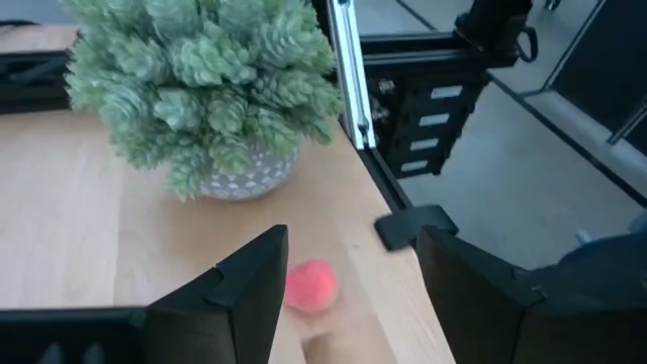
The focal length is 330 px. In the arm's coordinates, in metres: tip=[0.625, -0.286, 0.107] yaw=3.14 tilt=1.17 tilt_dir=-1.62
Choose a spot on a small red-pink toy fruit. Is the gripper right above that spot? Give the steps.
Small red-pink toy fruit: pixel (310, 285)
Spot straight below the gripper: (328, 349)
Offset right in the picture: about -0.012 m
Offset up in the picture: about 0.025 m
Picture right, in the arm's axes = (cos(yaw), sin(yaw)) = (cos(3.14), sin(3.14)) = (-1.000, 0.002)
Picture up, in the arm's axes = (-sin(yaw), cos(yaw)) = (-0.002, -1.000)
Move = offset right * picture right + offset up * picture up = -0.012 * (-1.000, 0.002) + 0.025 * (-0.002, -1.000) = (0.012, -0.025) m
New position = tip + move = (0.625, -0.286) + (0.012, -0.025) = (0.637, -0.311) m
Length of the move = sqrt(0.012^2 + (-0.025)^2) = 0.028 m
Lined up (within 0.02 m)? 0.028 >= 0.02, so no
